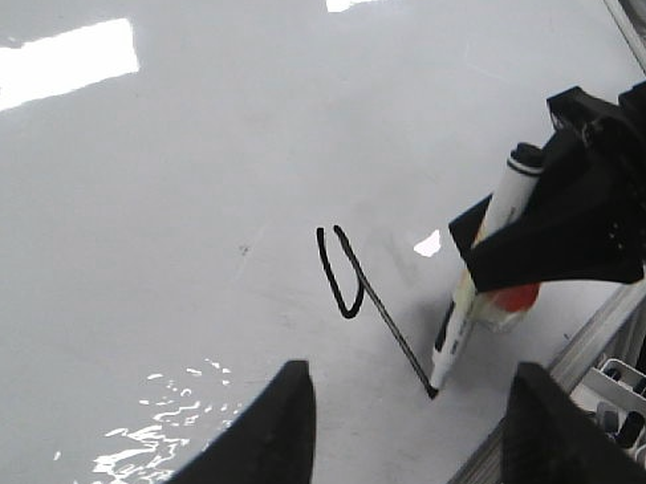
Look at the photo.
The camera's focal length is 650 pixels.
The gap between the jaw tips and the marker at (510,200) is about 17.7cm.
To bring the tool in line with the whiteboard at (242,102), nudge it left.
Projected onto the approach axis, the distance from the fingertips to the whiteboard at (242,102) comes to 21.3cm.
